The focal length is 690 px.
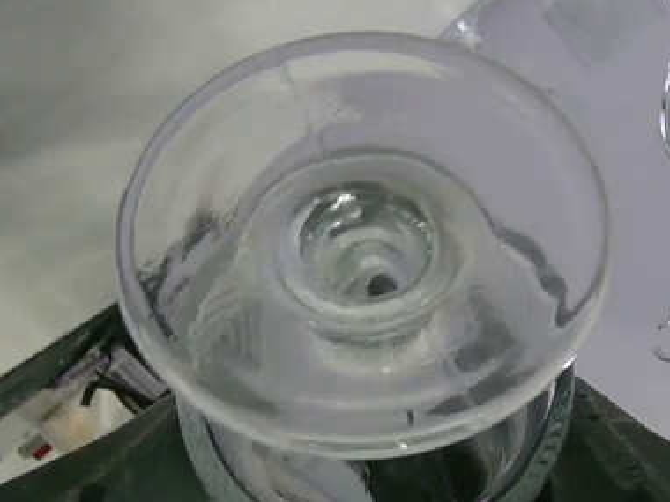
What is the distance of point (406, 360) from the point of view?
0.094 meters

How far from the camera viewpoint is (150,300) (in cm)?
9.8

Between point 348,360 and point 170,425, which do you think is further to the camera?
point 170,425

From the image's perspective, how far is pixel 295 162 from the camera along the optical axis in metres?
0.105

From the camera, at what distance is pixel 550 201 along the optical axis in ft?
0.319

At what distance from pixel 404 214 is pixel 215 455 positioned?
0.163ft

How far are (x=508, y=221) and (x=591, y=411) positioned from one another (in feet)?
0.122

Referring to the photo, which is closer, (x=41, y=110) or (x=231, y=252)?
(x=231, y=252)

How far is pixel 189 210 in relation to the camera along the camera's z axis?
0.336 ft

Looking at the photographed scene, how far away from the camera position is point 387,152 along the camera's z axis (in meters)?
0.104

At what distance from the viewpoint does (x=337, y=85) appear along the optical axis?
0.108 meters

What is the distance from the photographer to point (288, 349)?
0.096 metres

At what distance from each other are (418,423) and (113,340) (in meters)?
0.534

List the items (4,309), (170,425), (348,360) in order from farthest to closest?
(4,309)
(170,425)
(348,360)

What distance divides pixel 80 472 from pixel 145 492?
0.049 feet

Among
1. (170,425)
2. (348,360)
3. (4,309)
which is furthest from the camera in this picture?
(4,309)

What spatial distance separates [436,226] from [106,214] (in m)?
0.165

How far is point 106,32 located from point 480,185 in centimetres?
6.9

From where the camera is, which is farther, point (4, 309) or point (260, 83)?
point (4, 309)

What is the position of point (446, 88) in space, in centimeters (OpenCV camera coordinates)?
(1.7, -2.5, 10.6)

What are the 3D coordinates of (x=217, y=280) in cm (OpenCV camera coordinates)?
(-1.6, 0.4, 10.0)

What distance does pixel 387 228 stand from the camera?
0.329 feet

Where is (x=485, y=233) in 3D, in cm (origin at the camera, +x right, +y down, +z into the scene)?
(2.2, -0.3, 9.8)
